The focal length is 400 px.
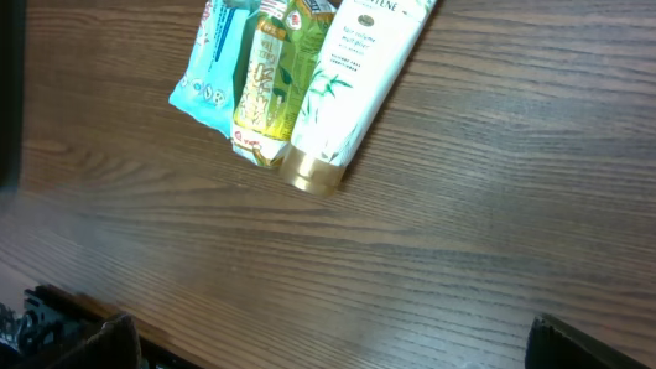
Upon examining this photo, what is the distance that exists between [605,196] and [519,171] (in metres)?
0.054

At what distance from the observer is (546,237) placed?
0.273 meters

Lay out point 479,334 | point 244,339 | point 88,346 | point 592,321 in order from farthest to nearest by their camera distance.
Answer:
point 244,339, point 479,334, point 592,321, point 88,346

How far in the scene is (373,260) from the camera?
0.331 metres

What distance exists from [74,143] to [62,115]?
0.040 meters

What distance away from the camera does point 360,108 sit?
0.288 m

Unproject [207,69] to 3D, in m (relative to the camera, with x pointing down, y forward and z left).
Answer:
(-0.095, 0.335, 0.100)

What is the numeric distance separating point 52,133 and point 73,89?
0.071 m

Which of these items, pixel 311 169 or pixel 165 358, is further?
pixel 165 358

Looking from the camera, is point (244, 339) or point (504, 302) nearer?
point (504, 302)

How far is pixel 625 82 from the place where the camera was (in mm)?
247

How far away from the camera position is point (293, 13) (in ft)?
0.981

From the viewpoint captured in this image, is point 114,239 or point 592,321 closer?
point 592,321

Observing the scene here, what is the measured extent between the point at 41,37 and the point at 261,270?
0.416 meters

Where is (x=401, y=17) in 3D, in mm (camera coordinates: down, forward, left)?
(-115, 278, -51)

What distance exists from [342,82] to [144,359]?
37.1 cm

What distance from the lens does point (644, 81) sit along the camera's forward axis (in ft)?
0.796

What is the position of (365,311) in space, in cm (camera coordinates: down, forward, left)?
(10.7, 33.7, -3.2)

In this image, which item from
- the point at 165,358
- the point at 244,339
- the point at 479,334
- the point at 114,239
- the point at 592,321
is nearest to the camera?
the point at 592,321

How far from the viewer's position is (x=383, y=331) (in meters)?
0.332

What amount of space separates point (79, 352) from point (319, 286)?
0.290 metres

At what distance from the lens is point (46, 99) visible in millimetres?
509

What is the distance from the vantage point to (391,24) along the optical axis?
28.0 centimetres
